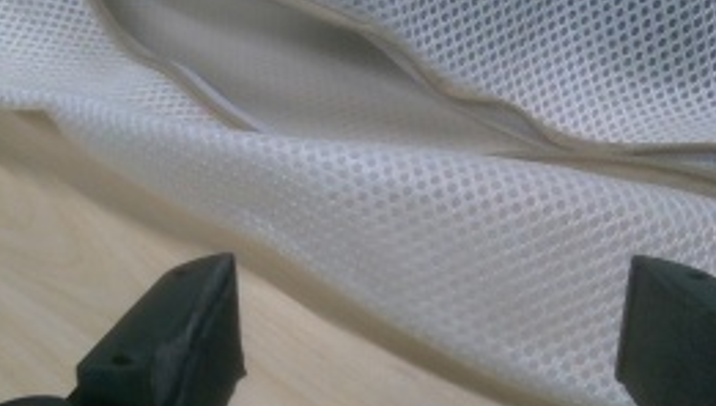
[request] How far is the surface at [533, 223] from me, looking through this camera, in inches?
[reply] About 6.8 inches.
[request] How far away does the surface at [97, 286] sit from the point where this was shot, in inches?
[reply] About 7.9 inches.
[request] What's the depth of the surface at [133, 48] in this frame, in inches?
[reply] About 10.3 inches.
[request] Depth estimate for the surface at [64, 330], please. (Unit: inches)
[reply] About 7.6 inches.
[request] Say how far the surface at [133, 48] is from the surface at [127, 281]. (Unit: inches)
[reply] About 4.4 inches.
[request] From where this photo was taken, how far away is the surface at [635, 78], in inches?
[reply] About 8.5 inches.
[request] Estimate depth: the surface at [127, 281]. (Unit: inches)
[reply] About 7.9 inches.
